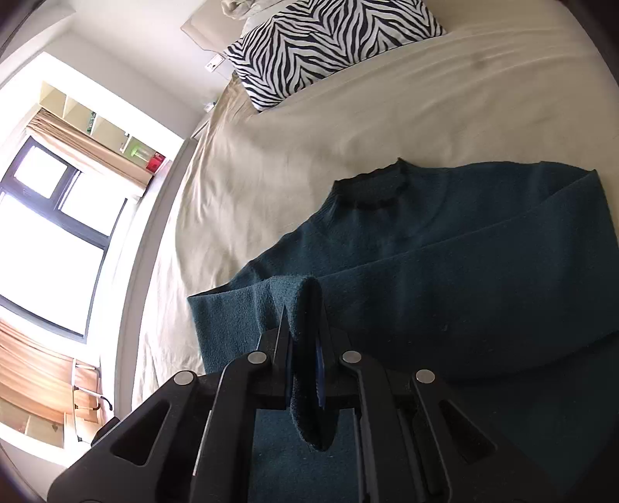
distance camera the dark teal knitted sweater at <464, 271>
16.6 cm.
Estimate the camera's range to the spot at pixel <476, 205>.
17.8 cm.
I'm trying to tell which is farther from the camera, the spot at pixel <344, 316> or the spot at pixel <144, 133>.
The spot at pixel <144, 133>.
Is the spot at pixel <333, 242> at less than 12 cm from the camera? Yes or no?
No.
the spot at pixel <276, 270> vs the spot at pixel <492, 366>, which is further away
The spot at pixel <276, 270>.
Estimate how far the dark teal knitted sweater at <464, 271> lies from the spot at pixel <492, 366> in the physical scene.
8.4 cm.
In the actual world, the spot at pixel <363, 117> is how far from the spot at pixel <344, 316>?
29.6 cm.
